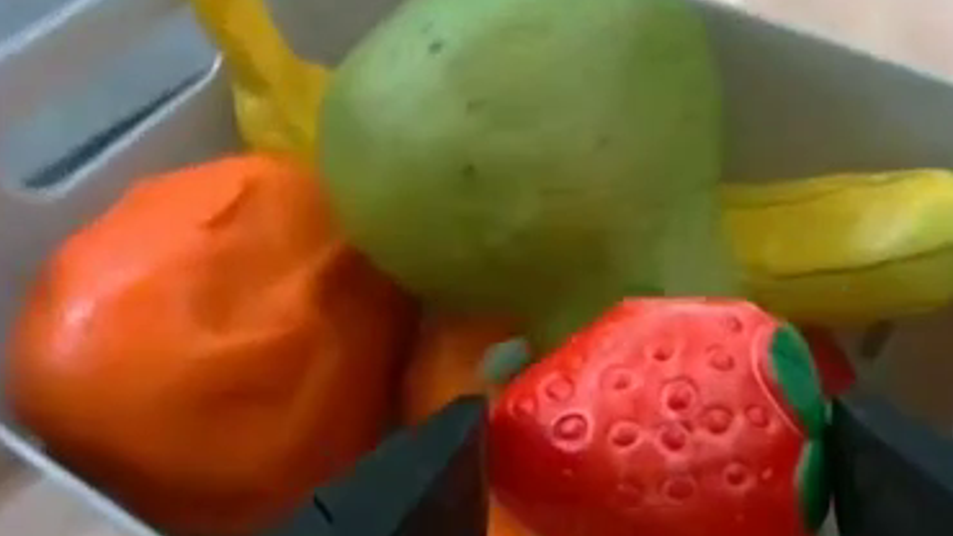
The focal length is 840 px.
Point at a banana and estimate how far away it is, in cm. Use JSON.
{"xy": [866, 246], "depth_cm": 15.6}
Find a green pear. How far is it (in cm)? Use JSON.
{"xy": [521, 145], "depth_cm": 12.4}
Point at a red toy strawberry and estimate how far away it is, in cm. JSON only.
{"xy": [660, 423], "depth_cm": 9.4}
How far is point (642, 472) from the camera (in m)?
0.092
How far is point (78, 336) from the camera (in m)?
0.141
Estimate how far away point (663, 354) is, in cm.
9.8
